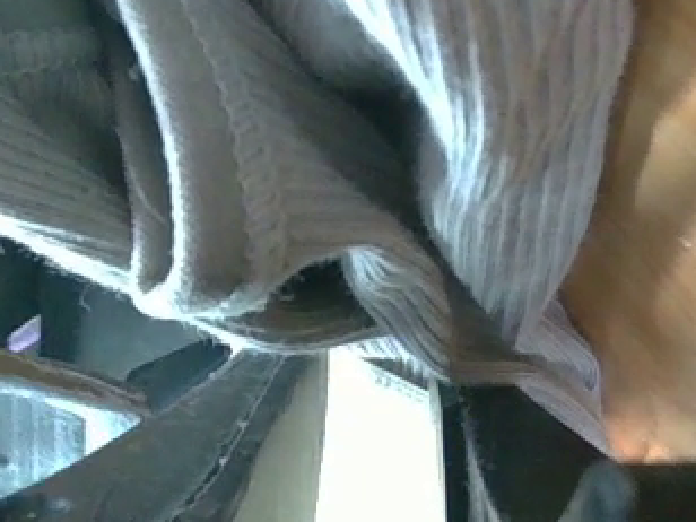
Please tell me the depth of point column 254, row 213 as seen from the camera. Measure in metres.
About 0.080 metres.
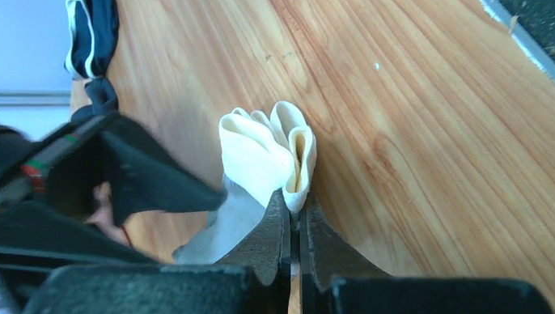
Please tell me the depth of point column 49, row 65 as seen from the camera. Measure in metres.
About 0.699 metres.
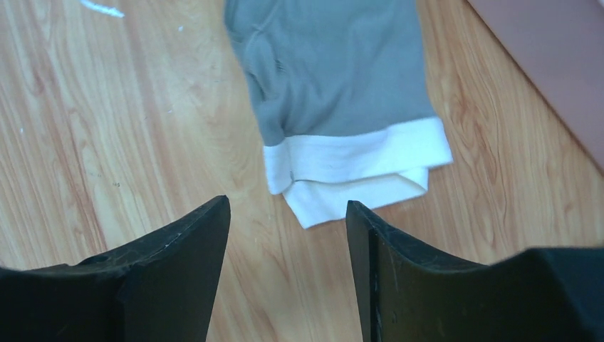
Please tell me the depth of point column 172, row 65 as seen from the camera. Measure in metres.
About 0.220 metres.
